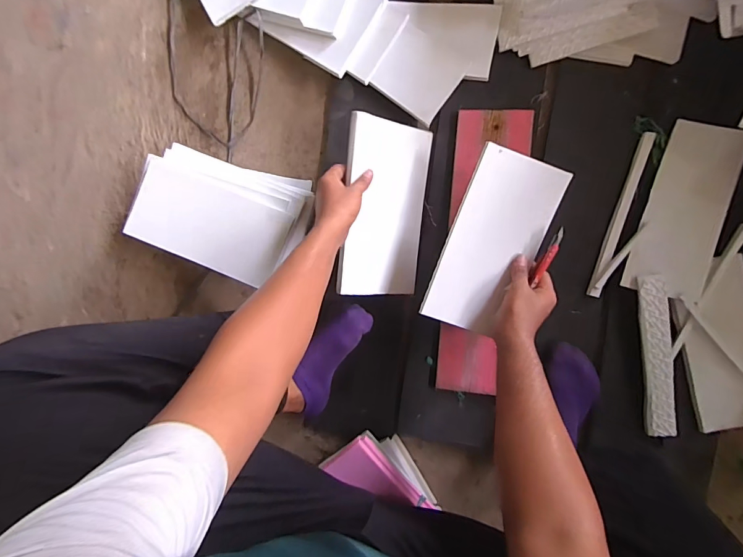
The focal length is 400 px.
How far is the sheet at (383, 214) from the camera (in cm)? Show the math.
Edges: (392, 121), (374, 295)
Real span ≈ 29.1 cm
Span in pixels = √((392 − 374)² + (295 − 121)²) = 175 px
Depth = focal length × real span ÷ span in pixels = 400 × 29.1 ÷ 175 = 66.5 cm
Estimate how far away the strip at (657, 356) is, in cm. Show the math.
Edges: (652, 275), (661, 437)
Real span ≈ 26.9 cm
Span in pixels = √((661 − 652)² + (437 − 275)²) = 162 px
Depth = focal length × real span ÷ span in pixels = 400 × 26.9 ÷ 162 = 66.4 cm
